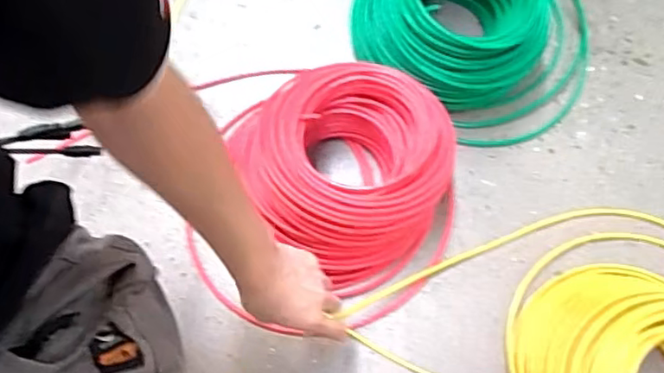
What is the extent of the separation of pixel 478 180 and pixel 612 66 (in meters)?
0.27

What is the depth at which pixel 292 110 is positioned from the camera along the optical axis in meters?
0.74

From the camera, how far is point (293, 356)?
0.75 metres

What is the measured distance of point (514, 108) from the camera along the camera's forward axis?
0.85 metres

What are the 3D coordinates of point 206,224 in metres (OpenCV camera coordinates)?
(-0.102, 0.031, 0.497)

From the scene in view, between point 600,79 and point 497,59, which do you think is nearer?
point 497,59

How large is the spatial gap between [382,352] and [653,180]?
16.66 inches

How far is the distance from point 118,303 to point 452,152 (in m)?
0.44

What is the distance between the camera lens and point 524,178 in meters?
0.82

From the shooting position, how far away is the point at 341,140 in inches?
33.20

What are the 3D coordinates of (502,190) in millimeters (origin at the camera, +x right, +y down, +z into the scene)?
(228, 5, 816)

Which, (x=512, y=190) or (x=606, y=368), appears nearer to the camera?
(x=606, y=368)

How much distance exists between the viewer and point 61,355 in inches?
14.69

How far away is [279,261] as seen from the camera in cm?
55.1

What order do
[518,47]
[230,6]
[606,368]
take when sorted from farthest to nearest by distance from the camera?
[230,6]
[518,47]
[606,368]

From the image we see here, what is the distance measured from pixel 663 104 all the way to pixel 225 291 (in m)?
0.65

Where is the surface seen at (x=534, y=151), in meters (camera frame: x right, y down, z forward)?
(0.276, -0.048, 0.833)

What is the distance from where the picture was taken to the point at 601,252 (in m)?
0.78

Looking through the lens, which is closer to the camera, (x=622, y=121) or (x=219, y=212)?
(x=219, y=212)

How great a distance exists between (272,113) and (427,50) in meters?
0.21

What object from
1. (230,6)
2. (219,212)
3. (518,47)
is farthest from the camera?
(230,6)

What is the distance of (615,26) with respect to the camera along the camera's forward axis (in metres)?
0.89

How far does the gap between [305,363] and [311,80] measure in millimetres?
351
